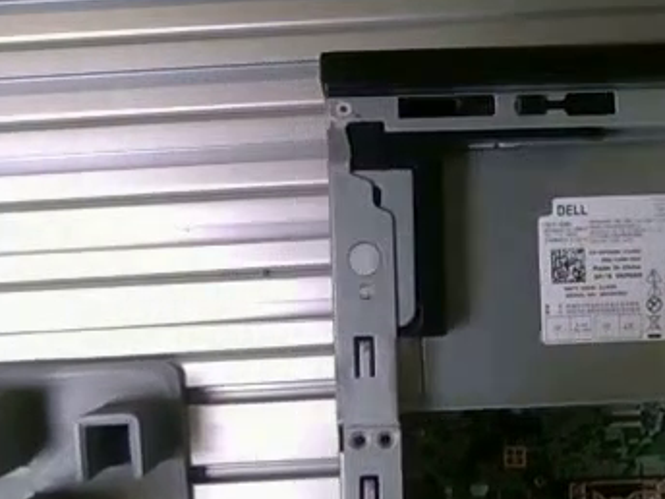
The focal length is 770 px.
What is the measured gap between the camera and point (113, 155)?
386mm

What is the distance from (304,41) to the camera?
38.4cm

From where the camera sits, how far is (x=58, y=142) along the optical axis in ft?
1.272

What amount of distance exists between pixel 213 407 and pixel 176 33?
0.185m

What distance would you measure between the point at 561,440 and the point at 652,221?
0.170 metres

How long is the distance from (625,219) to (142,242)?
24.2cm

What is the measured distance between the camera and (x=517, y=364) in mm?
220

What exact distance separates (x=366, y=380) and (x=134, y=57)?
0.811 ft

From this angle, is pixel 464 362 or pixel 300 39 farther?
pixel 300 39

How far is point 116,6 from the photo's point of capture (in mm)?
389

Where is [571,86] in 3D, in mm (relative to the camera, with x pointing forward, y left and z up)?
(214, -67, 45)

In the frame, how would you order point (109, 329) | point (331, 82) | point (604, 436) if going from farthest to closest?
point (109, 329)
point (604, 436)
point (331, 82)

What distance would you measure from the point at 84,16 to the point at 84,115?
1.91 inches

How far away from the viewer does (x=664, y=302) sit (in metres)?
0.220

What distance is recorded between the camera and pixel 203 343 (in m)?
0.379

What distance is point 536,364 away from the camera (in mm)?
220

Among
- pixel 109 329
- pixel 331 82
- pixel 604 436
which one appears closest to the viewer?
pixel 331 82

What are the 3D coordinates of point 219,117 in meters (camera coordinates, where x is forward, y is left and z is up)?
(0.385, 0.055, 0.064)

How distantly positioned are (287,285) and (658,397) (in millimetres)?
200

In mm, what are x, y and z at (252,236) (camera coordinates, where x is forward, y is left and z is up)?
(381, 39, 6)

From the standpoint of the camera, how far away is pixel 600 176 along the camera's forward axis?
0.732 feet

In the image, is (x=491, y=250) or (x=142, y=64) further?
(x=142, y=64)
